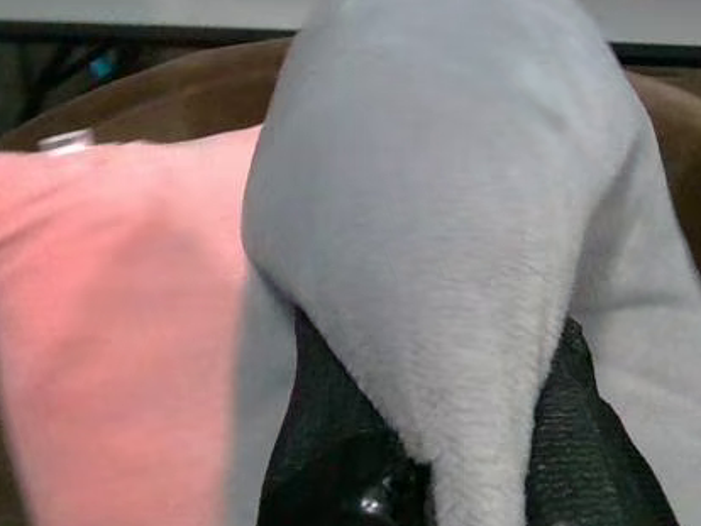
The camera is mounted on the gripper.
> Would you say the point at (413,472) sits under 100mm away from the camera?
Yes.
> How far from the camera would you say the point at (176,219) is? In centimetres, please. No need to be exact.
49
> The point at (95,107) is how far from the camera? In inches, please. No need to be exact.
24
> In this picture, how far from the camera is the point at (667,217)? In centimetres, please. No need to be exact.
13
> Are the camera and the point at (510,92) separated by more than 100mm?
No.
